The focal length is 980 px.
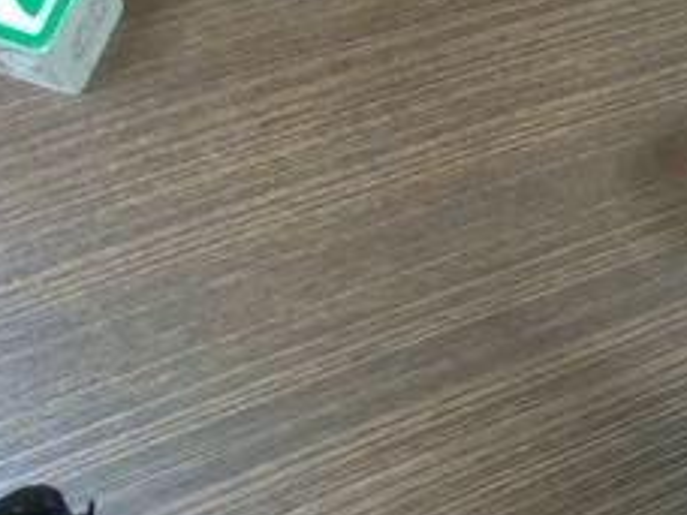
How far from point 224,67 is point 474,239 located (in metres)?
0.081

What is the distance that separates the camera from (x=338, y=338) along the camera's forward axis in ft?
0.845

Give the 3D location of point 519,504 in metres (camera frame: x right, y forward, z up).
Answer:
(0.045, 0.248, -0.062)

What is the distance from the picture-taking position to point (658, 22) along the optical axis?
10.74 inches

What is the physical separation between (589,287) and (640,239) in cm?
2.0

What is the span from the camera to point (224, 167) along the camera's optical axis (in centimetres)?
26.7

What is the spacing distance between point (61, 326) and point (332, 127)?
0.082 m

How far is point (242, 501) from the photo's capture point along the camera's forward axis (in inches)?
9.88

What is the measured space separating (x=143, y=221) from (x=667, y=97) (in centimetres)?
14.6

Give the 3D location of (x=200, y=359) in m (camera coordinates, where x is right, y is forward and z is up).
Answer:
(-0.033, 0.258, -0.025)

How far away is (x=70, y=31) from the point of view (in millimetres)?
252

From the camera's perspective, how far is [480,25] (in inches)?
10.77

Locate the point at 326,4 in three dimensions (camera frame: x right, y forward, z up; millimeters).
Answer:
(-4, 275, 70)

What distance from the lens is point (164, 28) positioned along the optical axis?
0.275m

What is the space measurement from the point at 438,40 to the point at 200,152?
2.78 inches

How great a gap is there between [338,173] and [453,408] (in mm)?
69

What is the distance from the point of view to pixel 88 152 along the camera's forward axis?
0.268m

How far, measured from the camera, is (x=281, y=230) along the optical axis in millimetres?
263
